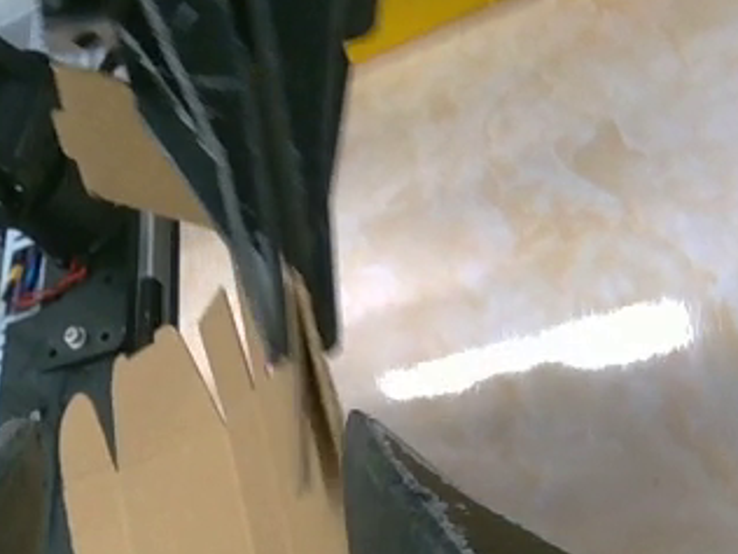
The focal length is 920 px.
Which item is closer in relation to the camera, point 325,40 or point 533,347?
point 325,40

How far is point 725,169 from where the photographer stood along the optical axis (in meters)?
0.431

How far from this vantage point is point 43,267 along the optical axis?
0.588 m

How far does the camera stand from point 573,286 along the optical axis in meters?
0.434

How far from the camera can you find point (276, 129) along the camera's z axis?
0.165 m

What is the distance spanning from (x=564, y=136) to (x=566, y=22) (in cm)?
7.2

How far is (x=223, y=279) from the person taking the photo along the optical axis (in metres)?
0.523

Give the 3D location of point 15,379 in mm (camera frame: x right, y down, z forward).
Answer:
(-221, 64, 547)

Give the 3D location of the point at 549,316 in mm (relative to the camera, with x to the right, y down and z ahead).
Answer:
(80, 18, 432)

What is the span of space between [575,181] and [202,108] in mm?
323

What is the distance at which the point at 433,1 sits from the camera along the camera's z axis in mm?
515

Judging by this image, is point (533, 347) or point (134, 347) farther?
point (134, 347)

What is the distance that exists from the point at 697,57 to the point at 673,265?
109 mm

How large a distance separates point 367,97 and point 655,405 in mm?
243

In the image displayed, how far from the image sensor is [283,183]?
0.168 metres

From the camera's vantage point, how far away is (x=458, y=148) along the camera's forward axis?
0.496m

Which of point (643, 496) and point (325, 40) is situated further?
point (643, 496)

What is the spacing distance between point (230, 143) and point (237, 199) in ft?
0.034

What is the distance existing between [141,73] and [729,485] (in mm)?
281

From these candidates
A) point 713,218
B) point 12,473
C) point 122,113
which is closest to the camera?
point 12,473

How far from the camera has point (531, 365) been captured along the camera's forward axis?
1.392ft

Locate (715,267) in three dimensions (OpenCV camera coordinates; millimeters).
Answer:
(143, -3, 412)

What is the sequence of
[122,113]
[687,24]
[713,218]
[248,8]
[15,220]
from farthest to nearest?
[15,220], [687,24], [713,218], [122,113], [248,8]
